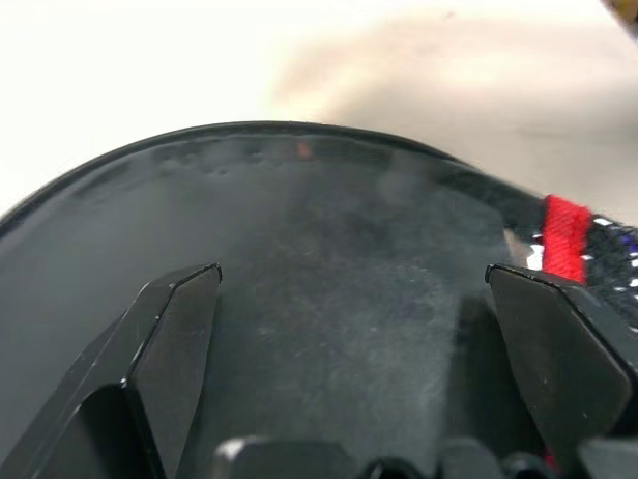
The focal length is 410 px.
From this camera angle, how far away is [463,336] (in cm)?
10.1

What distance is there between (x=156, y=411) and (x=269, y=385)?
0.03 metres

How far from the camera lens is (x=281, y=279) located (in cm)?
11.3

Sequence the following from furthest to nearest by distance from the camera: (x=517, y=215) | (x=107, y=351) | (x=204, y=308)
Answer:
(x=517, y=215)
(x=204, y=308)
(x=107, y=351)

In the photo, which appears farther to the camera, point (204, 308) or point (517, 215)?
point (517, 215)

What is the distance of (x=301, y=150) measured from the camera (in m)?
0.15

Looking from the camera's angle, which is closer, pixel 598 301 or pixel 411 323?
pixel 598 301

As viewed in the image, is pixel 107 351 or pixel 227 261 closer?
pixel 107 351

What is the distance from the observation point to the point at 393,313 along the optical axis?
4.17 inches

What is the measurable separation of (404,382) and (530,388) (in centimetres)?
2.6

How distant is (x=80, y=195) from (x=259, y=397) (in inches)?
3.60

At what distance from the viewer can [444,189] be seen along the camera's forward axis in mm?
134

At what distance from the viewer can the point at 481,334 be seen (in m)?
0.10

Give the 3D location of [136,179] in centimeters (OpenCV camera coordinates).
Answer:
(-6.2, -2.0, 13.9)

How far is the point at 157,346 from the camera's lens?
66 mm

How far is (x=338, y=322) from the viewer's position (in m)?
0.10

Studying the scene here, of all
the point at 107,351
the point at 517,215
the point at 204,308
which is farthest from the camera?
the point at 517,215

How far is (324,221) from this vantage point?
5.07 inches

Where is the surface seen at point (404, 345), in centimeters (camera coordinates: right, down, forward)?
(2.1, 2.6, 10.0)

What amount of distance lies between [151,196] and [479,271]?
0.345 feet

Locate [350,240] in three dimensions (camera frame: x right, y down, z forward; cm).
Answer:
(1.0, 0.0, 12.3)

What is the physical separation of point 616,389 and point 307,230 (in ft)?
0.28

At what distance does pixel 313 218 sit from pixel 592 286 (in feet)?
0.27
